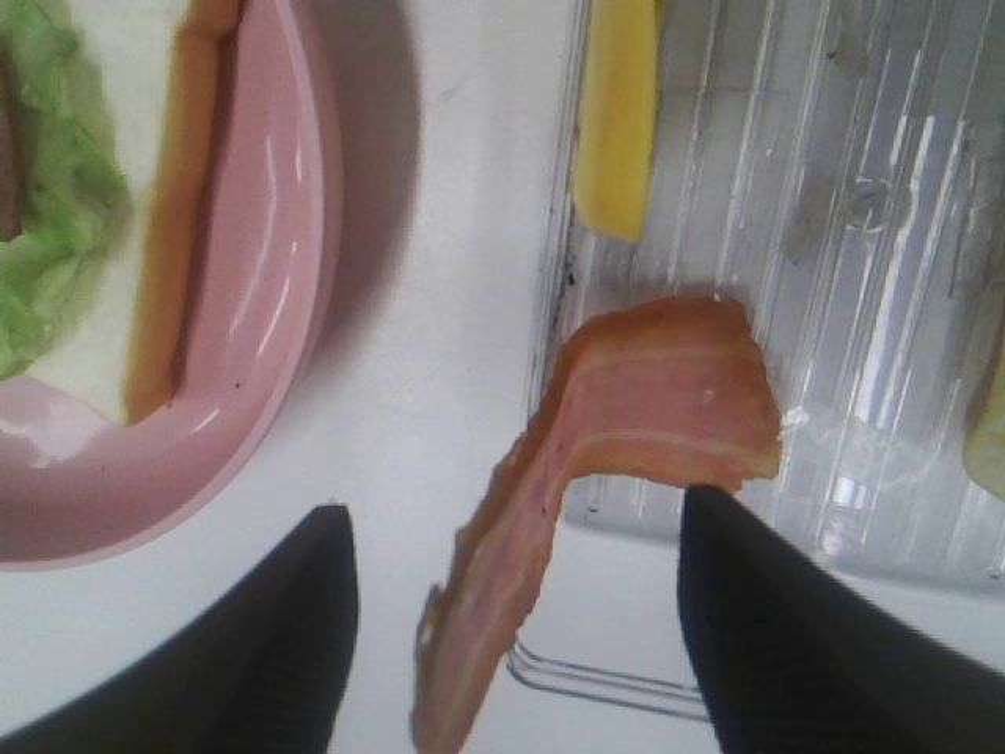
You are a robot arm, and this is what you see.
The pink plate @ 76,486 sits 21 centimetres from the camera.
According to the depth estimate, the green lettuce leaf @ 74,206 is 17 centimetres from the camera.
